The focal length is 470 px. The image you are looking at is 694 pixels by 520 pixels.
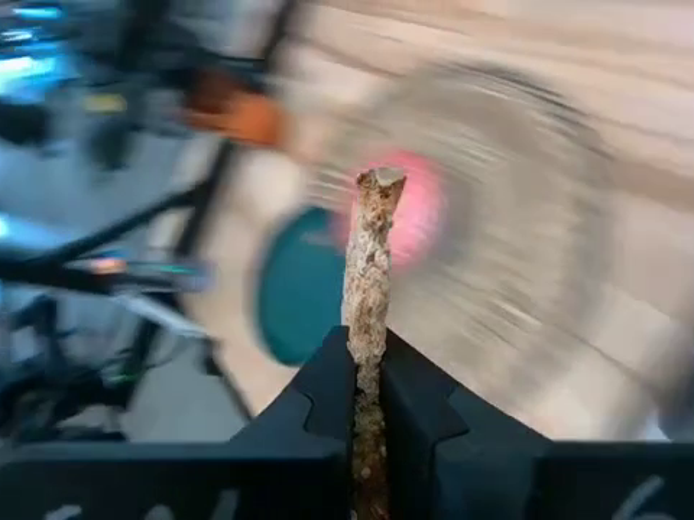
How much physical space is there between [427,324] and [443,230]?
0.315 ft

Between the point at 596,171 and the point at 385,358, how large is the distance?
0.378 m

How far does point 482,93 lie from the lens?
0.490m

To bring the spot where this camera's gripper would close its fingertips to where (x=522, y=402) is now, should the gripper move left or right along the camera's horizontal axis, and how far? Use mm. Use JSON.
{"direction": "right", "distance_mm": 141}

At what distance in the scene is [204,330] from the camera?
777 mm

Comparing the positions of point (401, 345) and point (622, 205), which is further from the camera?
point (622, 205)

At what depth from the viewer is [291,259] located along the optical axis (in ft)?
2.040

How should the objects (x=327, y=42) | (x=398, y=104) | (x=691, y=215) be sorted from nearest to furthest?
(x=691, y=215), (x=398, y=104), (x=327, y=42)

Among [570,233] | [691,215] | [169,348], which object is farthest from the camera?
[169,348]

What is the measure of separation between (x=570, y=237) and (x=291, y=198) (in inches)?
15.72

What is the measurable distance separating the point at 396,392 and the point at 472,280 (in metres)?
0.389

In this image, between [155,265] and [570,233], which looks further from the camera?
[155,265]

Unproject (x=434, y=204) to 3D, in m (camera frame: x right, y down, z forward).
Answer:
(0.082, -0.052, 0.446)

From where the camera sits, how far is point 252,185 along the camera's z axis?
77.1 cm

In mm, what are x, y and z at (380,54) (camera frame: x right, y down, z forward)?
(44, -270, 615)

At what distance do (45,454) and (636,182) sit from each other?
1.406ft

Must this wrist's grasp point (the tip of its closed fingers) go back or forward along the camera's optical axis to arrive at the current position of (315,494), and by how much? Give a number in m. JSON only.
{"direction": "back", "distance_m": 0.075}

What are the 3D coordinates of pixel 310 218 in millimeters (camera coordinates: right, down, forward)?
(-49, -54, 609)

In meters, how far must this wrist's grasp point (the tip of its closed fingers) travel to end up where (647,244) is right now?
0.336

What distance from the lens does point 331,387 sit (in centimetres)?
7.2

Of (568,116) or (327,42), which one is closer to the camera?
(568,116)

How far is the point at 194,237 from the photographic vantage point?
81.5cm

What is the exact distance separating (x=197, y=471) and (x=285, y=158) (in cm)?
71.4

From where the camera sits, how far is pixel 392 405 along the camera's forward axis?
8.0 cm

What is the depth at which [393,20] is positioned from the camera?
61.0 cm

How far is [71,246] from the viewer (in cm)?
68.4

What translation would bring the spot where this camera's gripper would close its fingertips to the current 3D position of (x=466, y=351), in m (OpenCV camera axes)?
(0.106, 0.066, 0.330)
